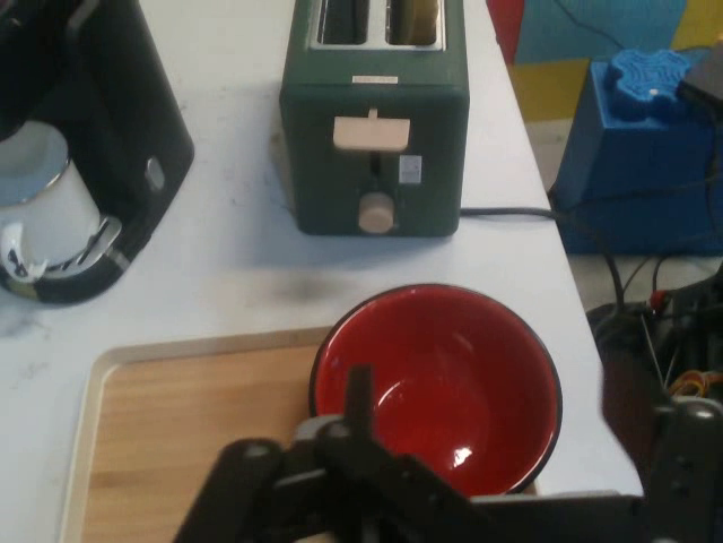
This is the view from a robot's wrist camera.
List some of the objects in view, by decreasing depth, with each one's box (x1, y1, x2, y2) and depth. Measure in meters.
- blue box: [551, 50, 723, 255], 1.038 m
- white mug: [0, 121, 101, 283], 0.499 m
- red bowl: [310, 285, 561, 497], 0.480 m
- wooden tray: [61, 329, 328, 543], 0.480 m
- black coffee maker: [0, 0, 193, 303], 0.472 m
- green toaster: [280, 0, 470, 236], 0.444 m

